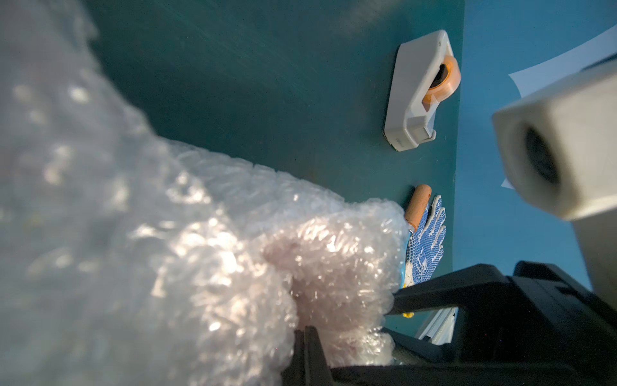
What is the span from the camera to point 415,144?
262 mm

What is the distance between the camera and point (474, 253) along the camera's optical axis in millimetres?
492

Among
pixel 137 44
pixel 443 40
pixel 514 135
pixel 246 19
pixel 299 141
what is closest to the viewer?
pixel 514 135

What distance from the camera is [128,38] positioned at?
98 mm

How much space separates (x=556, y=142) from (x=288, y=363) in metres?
0.098

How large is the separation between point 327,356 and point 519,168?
0.329 feet

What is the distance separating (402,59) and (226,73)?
0.703ft

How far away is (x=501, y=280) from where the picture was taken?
0.333ft

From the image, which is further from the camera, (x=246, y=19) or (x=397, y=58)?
(x=397, y=58)

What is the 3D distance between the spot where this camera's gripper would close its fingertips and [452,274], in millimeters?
80

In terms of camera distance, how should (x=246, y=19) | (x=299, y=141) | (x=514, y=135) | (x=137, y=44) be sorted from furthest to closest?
(x=299, y=141) > (x=246, y=19) > (x=137, y=44) > (x=514, y=135)

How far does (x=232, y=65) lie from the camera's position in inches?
5.11

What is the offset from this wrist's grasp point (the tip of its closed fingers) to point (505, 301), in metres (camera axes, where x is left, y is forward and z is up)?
(-0.092, 0.004, 0.006)

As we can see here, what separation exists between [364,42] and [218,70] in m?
0.160

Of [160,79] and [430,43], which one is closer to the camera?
[160,79]

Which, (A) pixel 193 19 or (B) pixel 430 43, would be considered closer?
(A) pixel 193 19

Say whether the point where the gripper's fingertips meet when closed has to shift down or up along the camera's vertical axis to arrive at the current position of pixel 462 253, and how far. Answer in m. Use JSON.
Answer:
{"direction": "down", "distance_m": 0.068}

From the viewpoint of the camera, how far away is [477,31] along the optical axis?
16.38 inches

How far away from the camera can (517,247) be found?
446mm

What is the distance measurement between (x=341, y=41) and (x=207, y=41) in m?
0.123

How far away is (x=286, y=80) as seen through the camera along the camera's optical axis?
0.156 metres

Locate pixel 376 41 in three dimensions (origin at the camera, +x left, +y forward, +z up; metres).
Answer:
(-0.075, 0.229, 0.157)

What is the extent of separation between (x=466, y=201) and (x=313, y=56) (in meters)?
0.476

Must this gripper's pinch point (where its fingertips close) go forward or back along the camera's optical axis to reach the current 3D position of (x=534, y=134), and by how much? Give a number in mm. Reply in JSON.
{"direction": "back", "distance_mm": 35}

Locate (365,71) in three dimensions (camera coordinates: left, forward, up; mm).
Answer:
(-61, 220, 122)

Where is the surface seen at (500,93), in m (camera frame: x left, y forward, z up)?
(-0.377, 0.416, 0.192)

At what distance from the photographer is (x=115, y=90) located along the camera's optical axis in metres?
0.096
